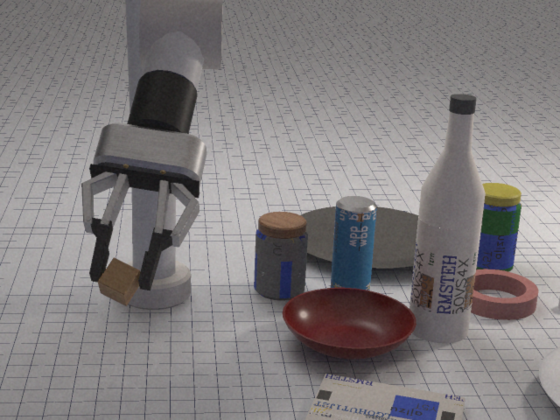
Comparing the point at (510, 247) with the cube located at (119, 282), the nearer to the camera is the cube located at (119, 282).
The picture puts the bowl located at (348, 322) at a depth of 1.25 metres.
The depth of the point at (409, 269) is 1.43 metres.
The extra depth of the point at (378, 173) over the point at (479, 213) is 0.66 metres.
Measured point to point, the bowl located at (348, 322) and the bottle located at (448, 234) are 0.18 metres apart.
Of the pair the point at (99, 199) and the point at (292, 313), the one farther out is the point at (99, 199).
